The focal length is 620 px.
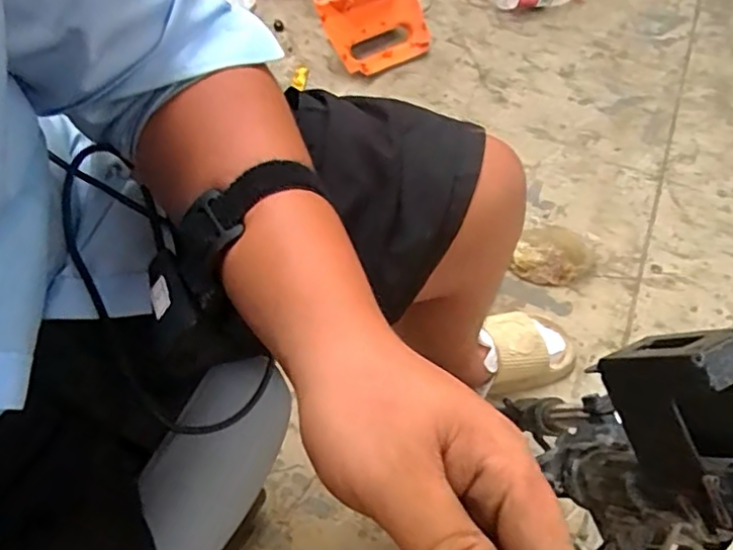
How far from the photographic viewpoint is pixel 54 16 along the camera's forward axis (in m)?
0.271

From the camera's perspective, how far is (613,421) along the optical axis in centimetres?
55.1

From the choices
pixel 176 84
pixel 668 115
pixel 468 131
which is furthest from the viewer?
pixel 668 115

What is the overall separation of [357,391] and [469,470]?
0.157 feet

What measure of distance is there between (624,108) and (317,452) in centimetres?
129.5

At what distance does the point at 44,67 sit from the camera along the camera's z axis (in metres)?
0.295

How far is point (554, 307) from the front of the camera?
1.002 metres

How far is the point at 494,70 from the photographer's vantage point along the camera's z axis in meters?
1.331

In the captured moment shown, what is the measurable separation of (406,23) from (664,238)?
2.272 ft

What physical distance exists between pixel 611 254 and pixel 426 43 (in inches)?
24.13

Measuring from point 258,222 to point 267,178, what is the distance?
0.025 metres

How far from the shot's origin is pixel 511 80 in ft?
4.313

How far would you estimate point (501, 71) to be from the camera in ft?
4.349

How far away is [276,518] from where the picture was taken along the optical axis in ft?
2.727

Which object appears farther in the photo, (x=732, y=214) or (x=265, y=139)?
(x=732, y=214)

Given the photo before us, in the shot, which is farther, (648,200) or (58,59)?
(648,200)

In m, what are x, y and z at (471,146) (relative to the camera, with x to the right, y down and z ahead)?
(0.081, -0.100, 0.478)

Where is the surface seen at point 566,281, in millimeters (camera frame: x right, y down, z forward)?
(335, 11, 1031)

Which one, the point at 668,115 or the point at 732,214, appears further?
the point at 668,115

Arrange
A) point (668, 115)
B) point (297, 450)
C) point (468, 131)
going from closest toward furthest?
point (468, 131), point (297, 450), point (668, 115)

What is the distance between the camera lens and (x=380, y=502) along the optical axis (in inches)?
8.10

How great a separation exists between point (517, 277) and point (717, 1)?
3.111 feet

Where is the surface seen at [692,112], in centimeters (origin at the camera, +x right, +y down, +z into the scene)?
(67.1, -33.4, 127.1)
